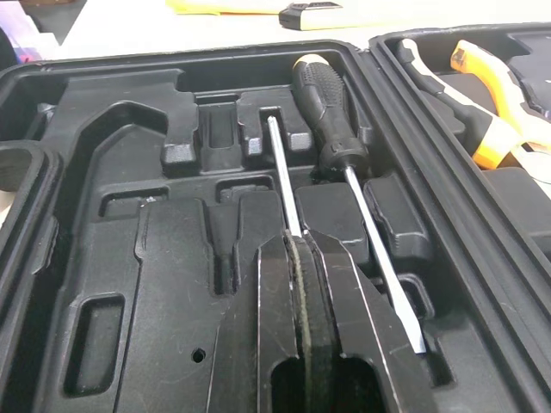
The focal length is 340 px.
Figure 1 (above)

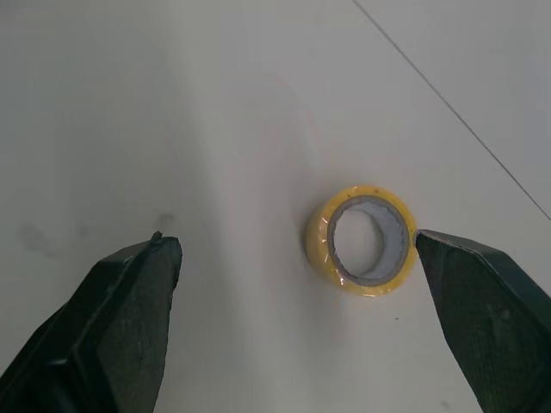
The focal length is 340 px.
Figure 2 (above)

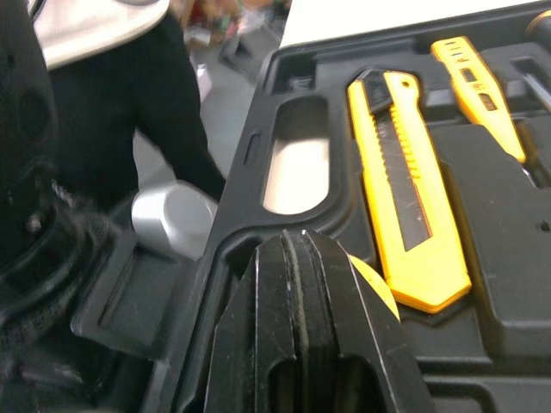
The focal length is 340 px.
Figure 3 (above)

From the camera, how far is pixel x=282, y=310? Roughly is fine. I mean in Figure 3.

6 cm.

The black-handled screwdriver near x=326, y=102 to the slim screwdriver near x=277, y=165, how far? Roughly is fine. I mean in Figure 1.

4 cm.

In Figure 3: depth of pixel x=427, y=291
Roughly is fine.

10 cm.

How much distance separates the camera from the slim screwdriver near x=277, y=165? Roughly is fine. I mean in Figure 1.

14 cm.

